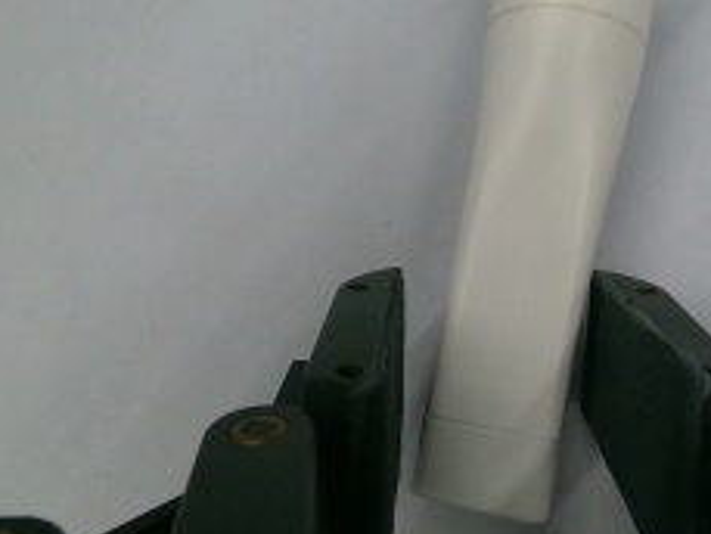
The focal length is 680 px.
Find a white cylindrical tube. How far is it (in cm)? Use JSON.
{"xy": [544, 240], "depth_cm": 9.1}
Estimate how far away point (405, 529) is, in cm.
11.7
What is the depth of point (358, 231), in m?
0.122
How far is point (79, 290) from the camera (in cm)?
13.2
